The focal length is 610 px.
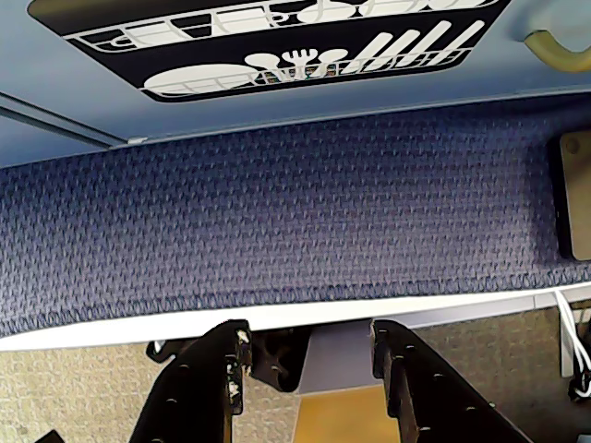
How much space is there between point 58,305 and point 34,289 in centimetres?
1.4

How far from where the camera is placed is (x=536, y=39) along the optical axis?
207 millimetres

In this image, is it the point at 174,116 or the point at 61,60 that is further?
the point at 174,116

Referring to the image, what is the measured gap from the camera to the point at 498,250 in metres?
0.29

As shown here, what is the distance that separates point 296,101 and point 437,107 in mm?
70

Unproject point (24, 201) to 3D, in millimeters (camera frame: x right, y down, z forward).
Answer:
(-143, -8, 287)

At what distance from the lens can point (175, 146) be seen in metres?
0.28

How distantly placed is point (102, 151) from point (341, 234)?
12.1 centimetres

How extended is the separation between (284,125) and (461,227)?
0.10 m

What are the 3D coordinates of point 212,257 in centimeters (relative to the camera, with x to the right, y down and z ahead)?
(-5.0, 1.9, 28.9)

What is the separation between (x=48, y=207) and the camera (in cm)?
28.7

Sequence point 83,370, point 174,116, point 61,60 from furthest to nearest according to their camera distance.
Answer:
point 83,370 > point 174,116 > point 61,60

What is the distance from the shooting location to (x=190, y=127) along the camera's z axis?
276 mm

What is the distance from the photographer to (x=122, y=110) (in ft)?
0.79

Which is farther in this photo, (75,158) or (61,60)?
(75,158)

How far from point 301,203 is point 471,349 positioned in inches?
27.31

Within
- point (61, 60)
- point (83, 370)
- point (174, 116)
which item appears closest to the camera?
point (61, 60)

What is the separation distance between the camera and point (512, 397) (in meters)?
0.92

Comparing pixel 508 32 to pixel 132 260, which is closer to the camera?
pixel 508 32

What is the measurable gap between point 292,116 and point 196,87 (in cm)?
6.8

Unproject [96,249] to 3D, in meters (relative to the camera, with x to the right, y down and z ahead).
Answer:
(-0.107, 0.015, 0.289)

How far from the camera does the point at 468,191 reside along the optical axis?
0.938 feet

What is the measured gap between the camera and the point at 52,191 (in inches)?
11.26
